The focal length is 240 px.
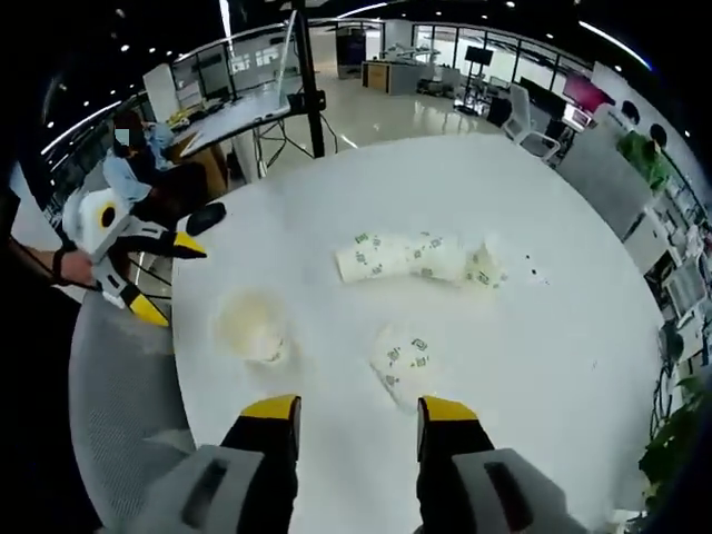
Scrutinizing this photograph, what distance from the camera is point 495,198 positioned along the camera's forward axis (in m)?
0.433

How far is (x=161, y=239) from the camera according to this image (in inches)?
8.31

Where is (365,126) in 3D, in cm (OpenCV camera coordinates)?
(9.4, -187.9, 229.4)

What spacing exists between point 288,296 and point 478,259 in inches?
10.13

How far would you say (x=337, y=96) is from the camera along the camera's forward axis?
3.210 m

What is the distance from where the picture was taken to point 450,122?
2.455m

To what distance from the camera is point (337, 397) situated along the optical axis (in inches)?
9.56

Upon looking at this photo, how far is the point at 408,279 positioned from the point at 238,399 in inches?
11.05

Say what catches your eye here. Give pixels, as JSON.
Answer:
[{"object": "table", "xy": [579, 334]}]

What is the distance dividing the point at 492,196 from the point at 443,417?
1.700 ft

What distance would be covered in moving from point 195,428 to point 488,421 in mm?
378

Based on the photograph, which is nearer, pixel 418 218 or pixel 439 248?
pixel 439 248

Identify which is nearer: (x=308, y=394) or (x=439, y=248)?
(x=308, y=394)

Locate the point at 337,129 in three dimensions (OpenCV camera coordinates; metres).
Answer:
(-0.229, -1.793, 2.250)

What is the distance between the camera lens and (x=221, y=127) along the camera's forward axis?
0.389 metres

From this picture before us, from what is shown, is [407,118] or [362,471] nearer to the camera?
[362,471]

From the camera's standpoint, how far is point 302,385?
0.250 metres

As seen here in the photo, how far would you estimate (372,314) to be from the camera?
29.8 centimetres
